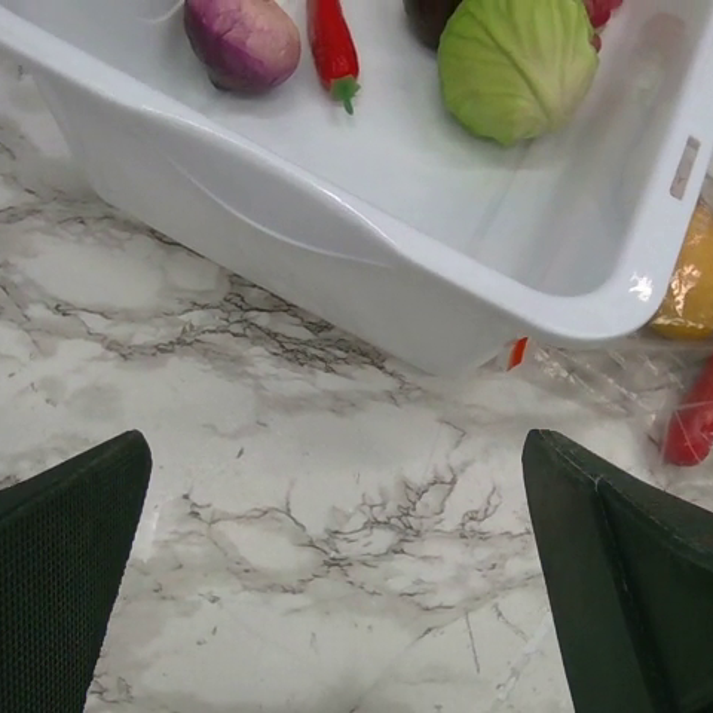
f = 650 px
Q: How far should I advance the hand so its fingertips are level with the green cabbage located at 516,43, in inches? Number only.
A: 11.9
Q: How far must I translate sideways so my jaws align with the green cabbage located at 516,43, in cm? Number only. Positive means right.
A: +9.7
